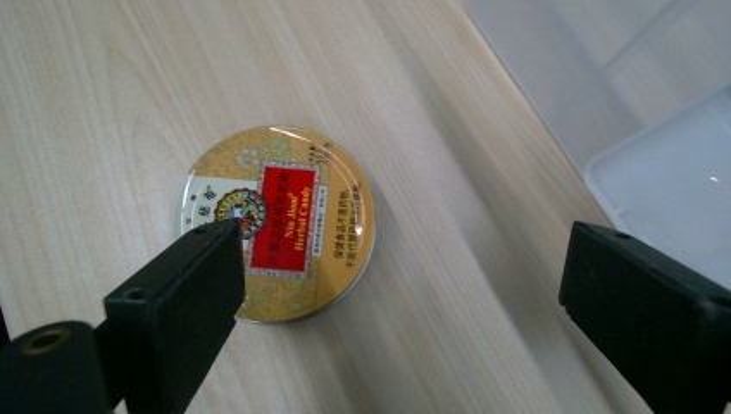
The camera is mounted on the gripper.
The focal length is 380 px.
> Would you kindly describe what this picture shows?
A round gold tin of Nin Jiom Herbal Candy lies on a pale wooden surface between two black gripper jaws, with a translucent plastic container at the upper right.
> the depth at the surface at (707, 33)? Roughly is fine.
19cm
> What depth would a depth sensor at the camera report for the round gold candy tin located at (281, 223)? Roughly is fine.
13cm
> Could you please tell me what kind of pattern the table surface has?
Light wood grain
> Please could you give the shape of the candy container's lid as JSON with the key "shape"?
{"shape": "round"}
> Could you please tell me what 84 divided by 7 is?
12
